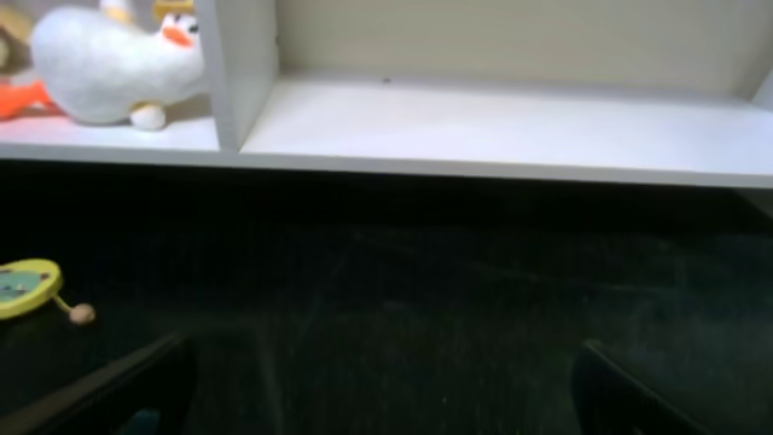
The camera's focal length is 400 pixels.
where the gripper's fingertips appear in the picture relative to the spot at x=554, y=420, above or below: above
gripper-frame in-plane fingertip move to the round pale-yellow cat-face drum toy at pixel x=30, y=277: left: 25 cm, down: 9 cm
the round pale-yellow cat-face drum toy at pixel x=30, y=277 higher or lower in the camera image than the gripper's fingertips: higher
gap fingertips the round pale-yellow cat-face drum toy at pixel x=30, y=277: 30 cm
